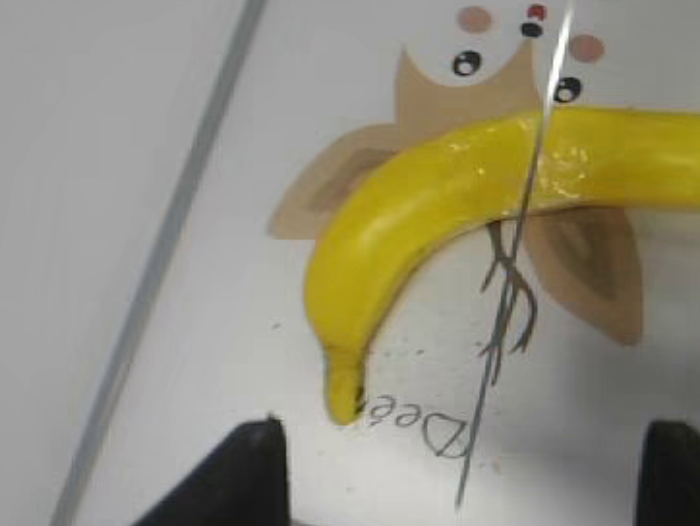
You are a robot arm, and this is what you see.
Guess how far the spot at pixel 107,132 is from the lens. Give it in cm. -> 37.3 centimetres.
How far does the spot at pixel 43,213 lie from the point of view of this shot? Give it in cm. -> 37.3 centimetres.
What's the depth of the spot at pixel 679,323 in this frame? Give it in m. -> 0.319 metres.
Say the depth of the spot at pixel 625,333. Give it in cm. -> 32.2 centimetres.
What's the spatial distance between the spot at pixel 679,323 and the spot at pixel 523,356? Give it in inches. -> 2.2 inches.
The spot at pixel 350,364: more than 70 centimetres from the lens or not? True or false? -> False.
